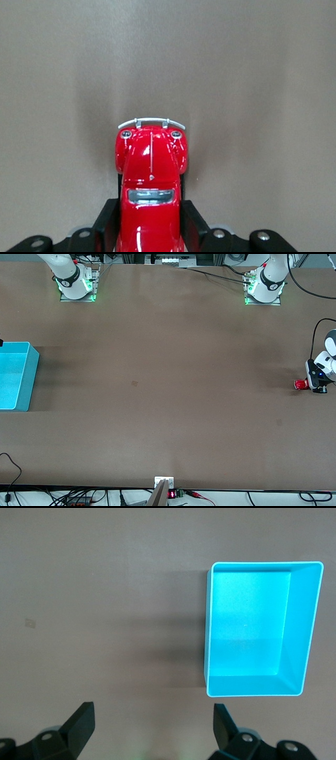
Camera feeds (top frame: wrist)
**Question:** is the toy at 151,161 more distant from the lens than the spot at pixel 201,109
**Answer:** no

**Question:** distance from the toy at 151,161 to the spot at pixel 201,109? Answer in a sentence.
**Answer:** Taking depth into account, the toy at 151,161 and the spot at pixel 201,109 are 5.3 cm apart.

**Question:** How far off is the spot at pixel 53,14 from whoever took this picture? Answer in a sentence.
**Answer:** From the lens, the spot at pixel 53,14 is about 15.5 cm away.

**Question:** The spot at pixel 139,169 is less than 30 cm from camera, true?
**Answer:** yes

